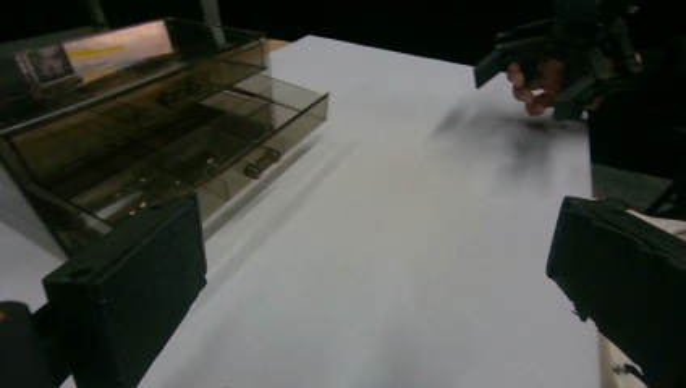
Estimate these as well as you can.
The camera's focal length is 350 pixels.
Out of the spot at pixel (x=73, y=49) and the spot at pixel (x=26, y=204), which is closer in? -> the spot at pixel (x=26, y=204)
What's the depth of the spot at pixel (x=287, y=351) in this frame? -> 20.3 centimeters
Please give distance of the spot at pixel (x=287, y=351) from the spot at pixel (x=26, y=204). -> 17.7 centimeters
